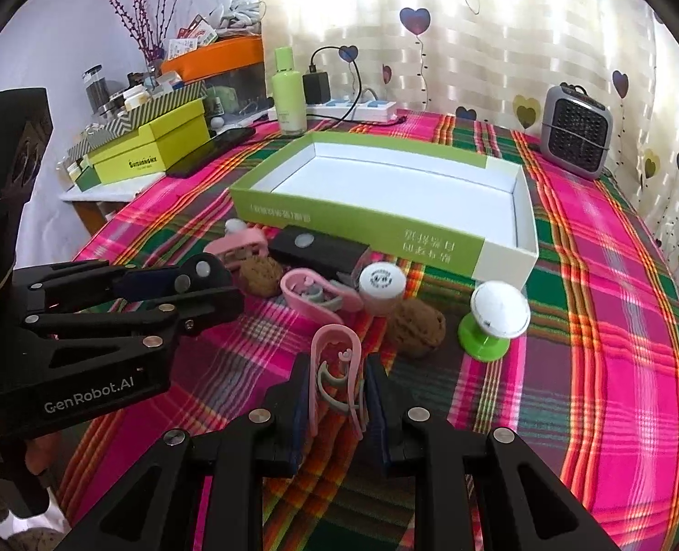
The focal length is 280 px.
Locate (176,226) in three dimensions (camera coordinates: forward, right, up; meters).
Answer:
(0.263, -0.174, 0.055)

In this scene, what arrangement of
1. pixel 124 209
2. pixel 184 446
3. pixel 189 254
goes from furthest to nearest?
pixel 124 209 > pixel 189 254 > pixel 184 446

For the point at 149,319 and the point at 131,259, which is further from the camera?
the point at 131,259

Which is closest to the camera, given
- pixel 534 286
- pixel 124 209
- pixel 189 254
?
pixel 534 286

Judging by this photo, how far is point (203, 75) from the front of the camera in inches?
18.40

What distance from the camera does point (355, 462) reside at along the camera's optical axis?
4.28 inches

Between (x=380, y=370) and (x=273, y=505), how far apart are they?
3.26 inches

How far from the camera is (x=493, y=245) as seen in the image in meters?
0.151

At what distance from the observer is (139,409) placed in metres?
0.127

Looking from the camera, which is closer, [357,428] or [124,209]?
[357,428]

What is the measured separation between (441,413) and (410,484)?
1.54 inches

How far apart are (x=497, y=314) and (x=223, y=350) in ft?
0.502

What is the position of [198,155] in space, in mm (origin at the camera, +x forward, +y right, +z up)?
(387, -226, 198)

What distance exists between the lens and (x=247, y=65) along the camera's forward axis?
49.3cm

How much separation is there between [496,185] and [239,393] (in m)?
0.293

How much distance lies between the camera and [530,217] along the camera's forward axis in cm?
17.3

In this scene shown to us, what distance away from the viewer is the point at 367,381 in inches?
3.94

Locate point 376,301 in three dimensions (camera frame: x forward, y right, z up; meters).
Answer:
(0.155, 0.020, -0.014)

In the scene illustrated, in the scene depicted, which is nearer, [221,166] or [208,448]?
[208,448]

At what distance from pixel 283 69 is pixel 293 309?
1.268ft

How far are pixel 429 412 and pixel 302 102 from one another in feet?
1.502

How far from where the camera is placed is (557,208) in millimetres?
236

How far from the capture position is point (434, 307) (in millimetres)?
165
